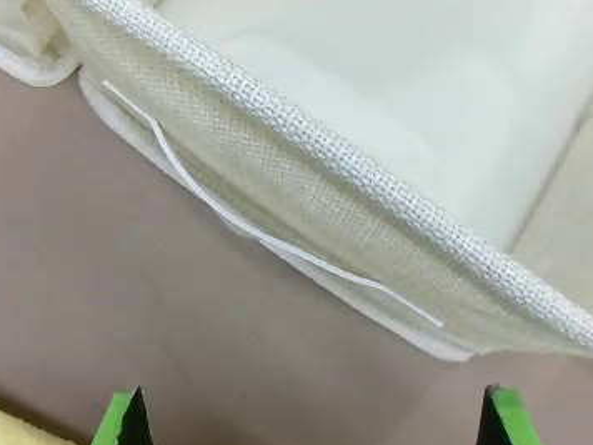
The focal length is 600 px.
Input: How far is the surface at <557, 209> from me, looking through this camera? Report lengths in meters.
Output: 0.251 meters.
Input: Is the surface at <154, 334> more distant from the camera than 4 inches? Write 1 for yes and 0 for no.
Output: 1
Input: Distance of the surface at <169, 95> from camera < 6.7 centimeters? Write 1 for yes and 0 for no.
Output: 0
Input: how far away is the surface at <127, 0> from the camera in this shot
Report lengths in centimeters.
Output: 12.1 centimeters.
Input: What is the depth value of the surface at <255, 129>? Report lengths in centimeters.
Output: 13.1 centimeters.
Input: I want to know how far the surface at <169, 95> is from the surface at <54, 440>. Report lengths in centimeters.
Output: 13.4 centimeters.
